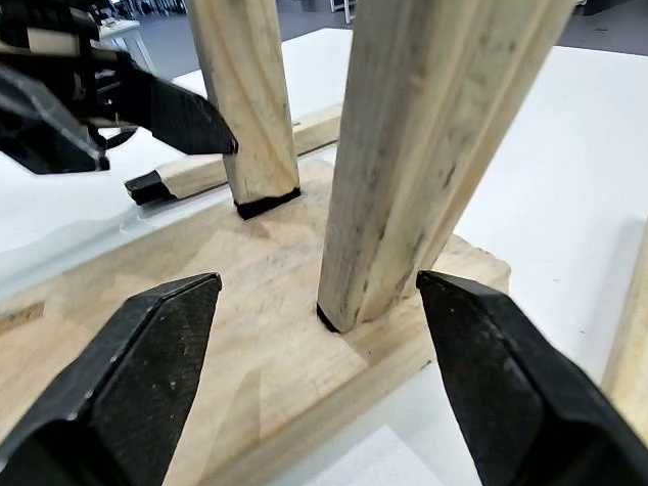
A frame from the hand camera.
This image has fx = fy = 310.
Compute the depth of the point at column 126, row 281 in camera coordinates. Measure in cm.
Estimated at 15.7 cm.

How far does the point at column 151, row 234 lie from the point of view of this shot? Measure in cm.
Roughly 19.2 cm from the viewpoint.

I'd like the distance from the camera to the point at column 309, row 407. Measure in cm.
It's roughly 11.1 cm from the lens.

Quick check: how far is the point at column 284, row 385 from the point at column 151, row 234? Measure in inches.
That's roughly 5.1 in.

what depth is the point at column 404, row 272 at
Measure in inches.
3.8 in.

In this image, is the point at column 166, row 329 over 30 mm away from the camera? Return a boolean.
true

